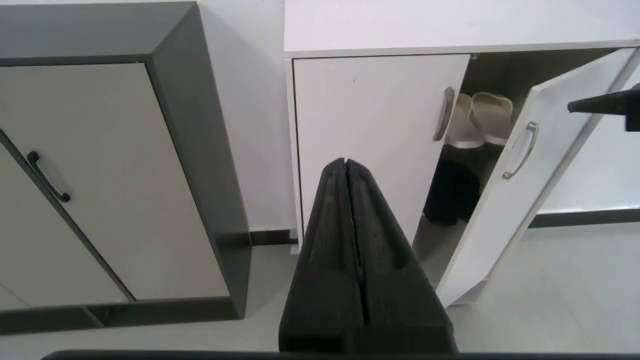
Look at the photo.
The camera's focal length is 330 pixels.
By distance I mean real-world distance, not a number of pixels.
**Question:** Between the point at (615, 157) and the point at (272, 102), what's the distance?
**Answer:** 45.0 inches.

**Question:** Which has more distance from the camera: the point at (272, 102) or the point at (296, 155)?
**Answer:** The point at (272, 102).

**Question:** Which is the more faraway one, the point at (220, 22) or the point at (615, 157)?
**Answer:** The point at (615, 157).

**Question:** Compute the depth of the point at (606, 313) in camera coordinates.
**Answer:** 41.2 inches.

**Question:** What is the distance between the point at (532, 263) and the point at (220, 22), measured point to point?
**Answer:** 49.1 inches.

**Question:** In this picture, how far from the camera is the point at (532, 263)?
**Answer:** 45.6 inches.

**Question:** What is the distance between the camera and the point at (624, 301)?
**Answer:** 42.3 inches.

